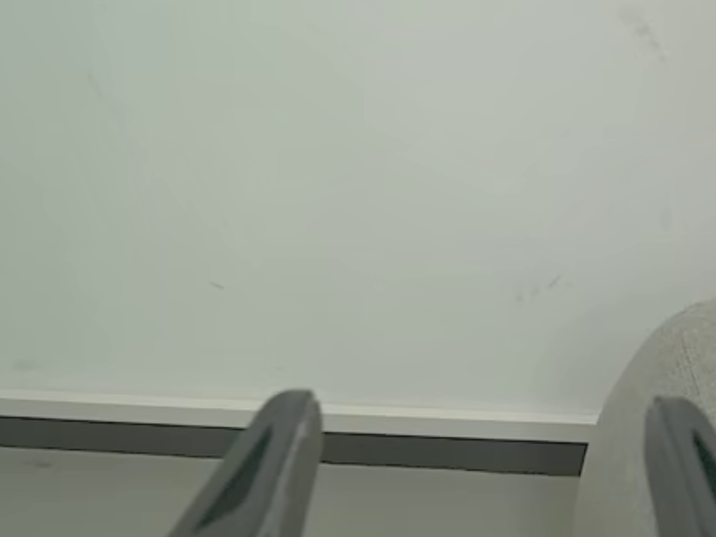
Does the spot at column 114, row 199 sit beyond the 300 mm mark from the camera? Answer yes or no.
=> yes
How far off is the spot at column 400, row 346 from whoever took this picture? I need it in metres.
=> 0.78 m or so.
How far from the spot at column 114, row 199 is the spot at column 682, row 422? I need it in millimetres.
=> approx 716 mm
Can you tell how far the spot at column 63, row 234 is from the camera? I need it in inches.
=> Approximately 31 in.
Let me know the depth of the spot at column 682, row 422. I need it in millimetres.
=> Depth: 95 mm.
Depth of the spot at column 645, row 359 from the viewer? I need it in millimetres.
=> Estimated at 463 mm.
